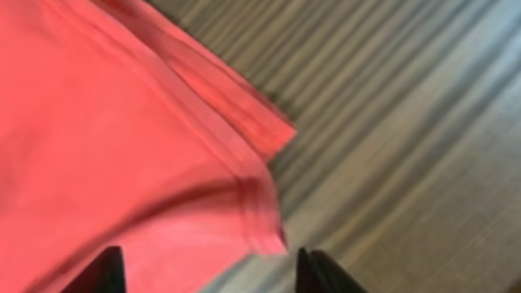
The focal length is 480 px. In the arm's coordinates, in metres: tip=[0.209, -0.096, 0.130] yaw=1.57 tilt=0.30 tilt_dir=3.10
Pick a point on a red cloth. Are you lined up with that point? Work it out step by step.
Red cloth: at (61, 137)
Where the gripper would land: (219, 130)
Error right in the image ≈ -0.079 m
Error up in the image ≈ -0.005 m
Image right, in the arm's axes = (cos(yaw), sin(yaw)) = (cos(1.57), sin(1.57)) = (0.001, 1.000)
Image up, in the arm's axes = (-sin(yaw), cos(yaw)) = (-1.000, 0.001)
Move = error right × image right + error up × image up = -0.079 × (0.001, 1.000) + (-0.005) × (-1.000, 0.001) = (0.005, -0.079) m
Target = tip + move = (0.209, -0.096) + (0.005, -0.079) = (0.214, -0.175) m
Distance to move = √(0.005² + (-0.079)²) = 0.079 m
Lined up (within 0.02 m)? 0.079 ≥ 0.02, so no
